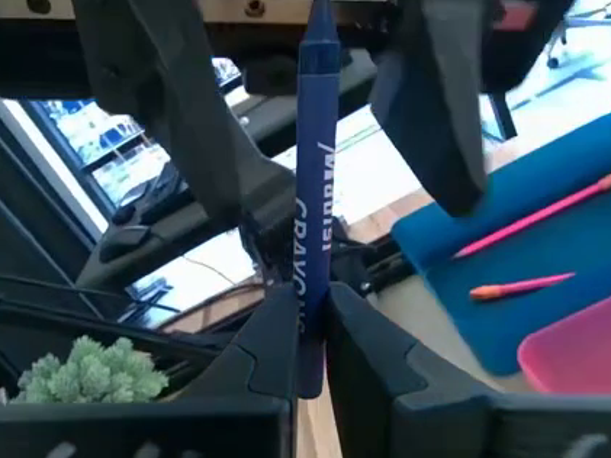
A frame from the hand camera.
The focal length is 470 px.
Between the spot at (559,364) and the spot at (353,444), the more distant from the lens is the spot at (559,364).
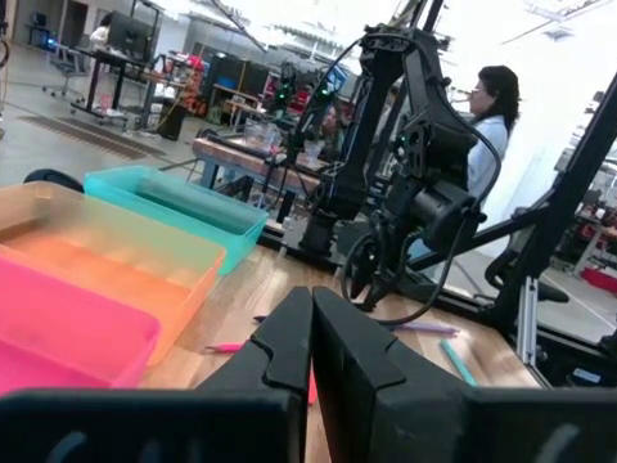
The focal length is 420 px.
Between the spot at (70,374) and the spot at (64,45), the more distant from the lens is the spot at (64,45).
